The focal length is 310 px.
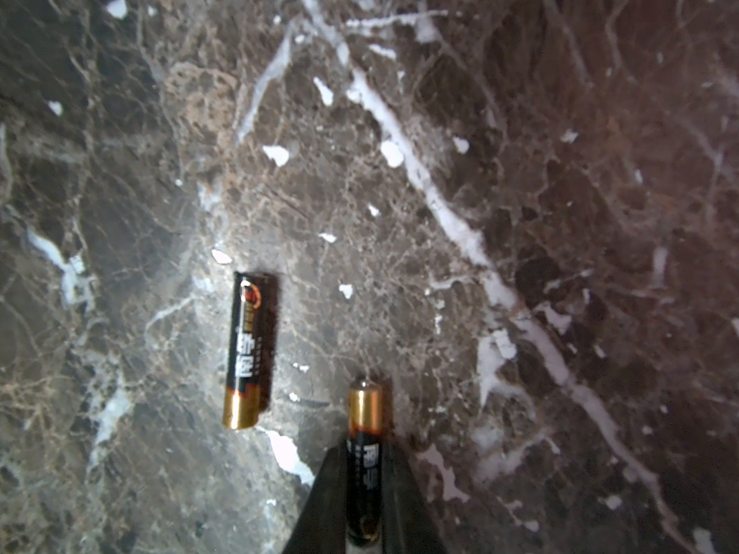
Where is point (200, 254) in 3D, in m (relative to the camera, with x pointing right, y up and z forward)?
(-0.055, 0.007, 0.099)

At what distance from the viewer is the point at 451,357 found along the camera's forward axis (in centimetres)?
9.5

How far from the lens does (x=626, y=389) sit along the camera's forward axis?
0.305ft

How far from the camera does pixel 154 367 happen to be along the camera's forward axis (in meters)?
0.100

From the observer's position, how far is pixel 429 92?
0.316 ft

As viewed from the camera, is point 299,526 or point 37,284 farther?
point 37,284

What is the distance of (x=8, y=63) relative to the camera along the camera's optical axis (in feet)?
0.337

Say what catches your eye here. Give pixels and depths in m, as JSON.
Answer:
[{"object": "batteries", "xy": [364, 432], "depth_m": 0.088}]

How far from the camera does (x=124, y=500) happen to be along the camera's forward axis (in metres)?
0.100

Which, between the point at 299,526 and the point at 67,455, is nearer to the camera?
the point at 299,526

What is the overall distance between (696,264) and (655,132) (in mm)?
38

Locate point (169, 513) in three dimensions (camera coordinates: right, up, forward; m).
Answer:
(-0.067, -0.074, 0.099)

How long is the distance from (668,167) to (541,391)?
0.234 feet

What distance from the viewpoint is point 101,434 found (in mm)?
100

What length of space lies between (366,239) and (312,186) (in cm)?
2.3

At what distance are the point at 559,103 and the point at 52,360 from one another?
7.06 inches

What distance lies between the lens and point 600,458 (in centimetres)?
9.3
